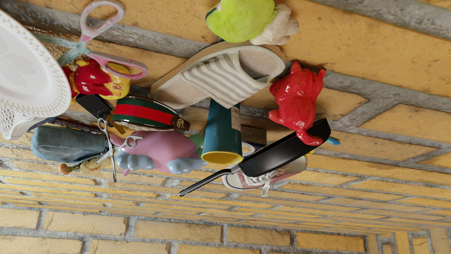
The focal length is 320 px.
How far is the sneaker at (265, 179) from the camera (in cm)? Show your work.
Edges: (222, 182), (307, 162)
Actual size parallel to the image plane ≈ 23.5 cm
Size in pixels = sqrt((307 - 222)^2 + (182 - 162)^2) = 87 px
Distance = focal length * actual size / size in pixels = 320 * 23.5 / 87 = 86.4 cm
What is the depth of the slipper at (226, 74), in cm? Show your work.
Edges: (168, 106), (277, 45)
Actual size parallel to the image plane ≈ 20.9 cm
Size in pixels = sqrt((277 - 168)^2 + (106 - 45)^2) = 125 px
Distance = focal length * actual size / size in pixels = 320 * 20.9 / 125 = 53.5 cm
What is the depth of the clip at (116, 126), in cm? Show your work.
Edges: (110, 112), (123, 134)
Actual size parallel to the image plane ≈ 5.5 cm
Size in pixels = sqrt((123 - 110)^2 + (134 - 112)^2) = 26 px
Distance = focal length * actual size / size in pixels = 320 * 5.5 / 26 = 67.7 cm
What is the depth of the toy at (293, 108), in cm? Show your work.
Edges: (299, 63), (296, 136)
Actual size parallel to the image plane ≈ 11.7 cm
Size in pixels = sqrt((299 - 296)^2 + (136 - 63)^2) = 73 px
Distance = focal length * actual size / size in pixels = 320 * 11.7 / 73 = 51.3 cm
